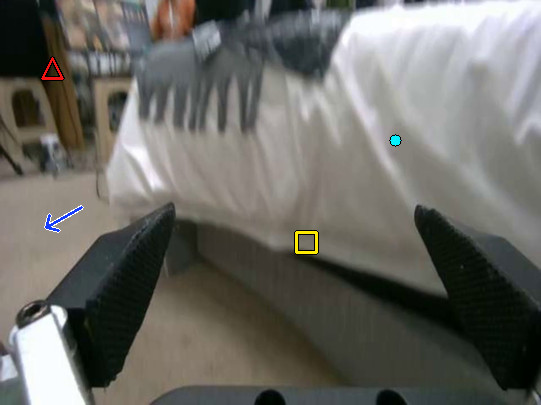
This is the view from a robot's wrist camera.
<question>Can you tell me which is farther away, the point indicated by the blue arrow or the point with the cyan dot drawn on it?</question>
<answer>point indicated by the blue arrow</answer>
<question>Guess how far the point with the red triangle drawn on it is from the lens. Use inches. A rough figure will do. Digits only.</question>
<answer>71</answer>
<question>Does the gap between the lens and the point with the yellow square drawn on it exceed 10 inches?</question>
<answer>yes</answer>
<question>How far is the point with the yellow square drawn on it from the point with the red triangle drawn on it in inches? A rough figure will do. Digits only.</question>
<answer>85</answer>
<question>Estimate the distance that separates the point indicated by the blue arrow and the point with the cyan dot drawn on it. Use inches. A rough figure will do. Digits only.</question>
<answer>52</answer>
